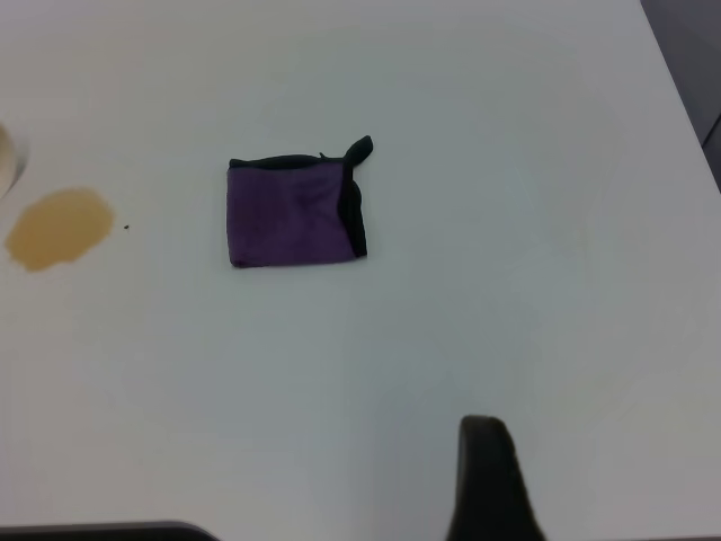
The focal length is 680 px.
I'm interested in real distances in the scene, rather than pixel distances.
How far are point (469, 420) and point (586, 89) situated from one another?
359 millimetres

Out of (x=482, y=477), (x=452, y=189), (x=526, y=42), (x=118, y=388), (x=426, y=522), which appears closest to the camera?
(x=482, y=477)

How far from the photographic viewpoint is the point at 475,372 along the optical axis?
0.501 meters

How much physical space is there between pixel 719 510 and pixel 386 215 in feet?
1.050

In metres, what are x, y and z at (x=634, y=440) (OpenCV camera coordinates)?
(0.191, 0.112, 0.472)

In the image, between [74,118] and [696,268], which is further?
[74,118]

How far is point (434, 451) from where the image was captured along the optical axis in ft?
1.543

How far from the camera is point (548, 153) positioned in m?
0.614

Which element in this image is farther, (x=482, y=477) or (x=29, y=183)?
(x=29, y=183)

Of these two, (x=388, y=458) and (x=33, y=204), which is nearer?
(x=388, y=458)

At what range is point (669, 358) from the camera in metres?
0.504

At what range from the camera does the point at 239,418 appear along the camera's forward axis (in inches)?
19.16

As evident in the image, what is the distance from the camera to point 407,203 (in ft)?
1.927

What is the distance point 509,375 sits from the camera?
19.65 inches

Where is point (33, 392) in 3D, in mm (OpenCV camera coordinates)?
(-233, 85, 502)

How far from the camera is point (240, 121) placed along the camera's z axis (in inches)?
25.40

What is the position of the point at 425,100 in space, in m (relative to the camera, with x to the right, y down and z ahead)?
(0.067, -0.167, 0.654)

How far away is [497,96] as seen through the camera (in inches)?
25.77

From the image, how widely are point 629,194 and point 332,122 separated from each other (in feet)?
0.886

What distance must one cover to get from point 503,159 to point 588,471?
11.02 inches

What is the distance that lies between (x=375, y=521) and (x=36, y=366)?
27.4 cm

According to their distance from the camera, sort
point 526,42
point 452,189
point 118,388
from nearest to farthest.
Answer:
point 118,388 → point 452,189 → point 526,42

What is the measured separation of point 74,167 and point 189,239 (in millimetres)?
139
